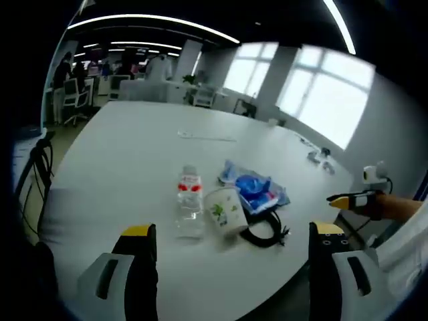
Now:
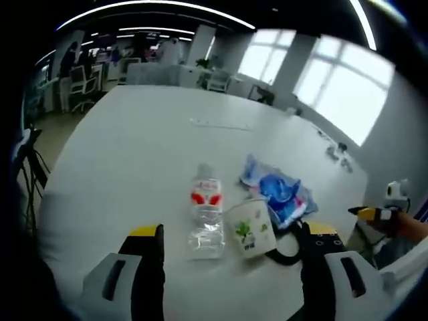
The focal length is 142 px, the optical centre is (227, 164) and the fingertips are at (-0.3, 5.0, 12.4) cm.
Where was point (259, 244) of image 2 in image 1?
[231, 221]
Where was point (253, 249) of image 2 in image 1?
[226, 225]
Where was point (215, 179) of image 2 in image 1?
[196, 175]
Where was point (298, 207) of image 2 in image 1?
[271, 200]
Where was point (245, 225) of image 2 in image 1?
[219, 206]
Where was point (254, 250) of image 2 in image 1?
[227, 226]
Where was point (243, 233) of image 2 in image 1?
[218, 213]
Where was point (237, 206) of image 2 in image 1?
[212, 192]
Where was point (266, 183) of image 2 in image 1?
[241, 181]
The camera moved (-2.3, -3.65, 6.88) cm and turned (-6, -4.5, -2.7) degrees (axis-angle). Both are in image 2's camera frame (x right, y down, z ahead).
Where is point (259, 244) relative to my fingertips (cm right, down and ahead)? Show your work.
Match in image 1: (231, 221)
Lens distortion: too large to triangulate
Depth ≈ 16.9 cm
Right of the camera ≈ 4.4 cm
Down from the camera ≈ 10.8 cm
From the fingertips = (right, down, depth) − fingertips = (4.4, 10.8, 16.9) − (-0.3, 5.0, 12.4) = (4.7, 5.8, 4.5) cm
Between the fingers? no
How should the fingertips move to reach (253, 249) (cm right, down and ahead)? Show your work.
Match in image 1: (226, 225)
Lens distortion: too large to triangulate
Depth ≈ 16.8 cm
Right of the camera ≈ 3.5 cm
Down from the camera ≈ 11.5 cm
From the fingertips = (right, down, depth) − fingertips = (3.5, 11.5, 16.8) − (-0.3, 5.0, 12.4) = (3.8, 6.5, 4.4) cm
Between the fingers? no
